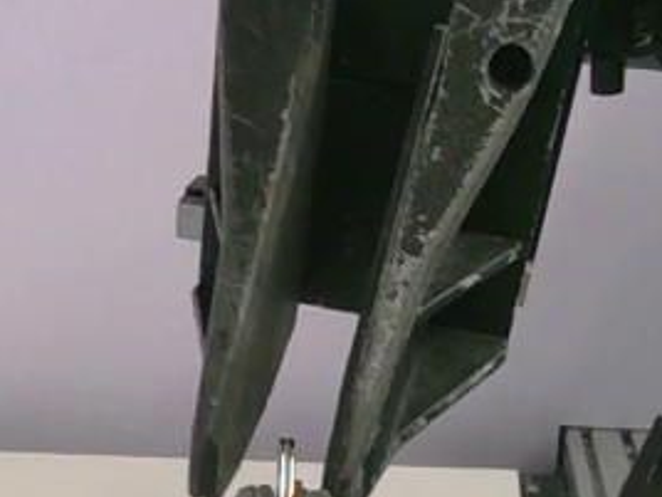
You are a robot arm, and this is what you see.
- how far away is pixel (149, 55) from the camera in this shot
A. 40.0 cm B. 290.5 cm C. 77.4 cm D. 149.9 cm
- C.
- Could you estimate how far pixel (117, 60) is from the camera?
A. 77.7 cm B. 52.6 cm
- A.
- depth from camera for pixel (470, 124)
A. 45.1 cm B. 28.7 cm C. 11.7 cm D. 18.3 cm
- D.
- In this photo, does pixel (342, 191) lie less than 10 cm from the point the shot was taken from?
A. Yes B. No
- B.
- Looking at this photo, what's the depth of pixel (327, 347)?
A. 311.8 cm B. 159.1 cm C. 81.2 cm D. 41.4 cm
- C.
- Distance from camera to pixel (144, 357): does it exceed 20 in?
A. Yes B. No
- A.
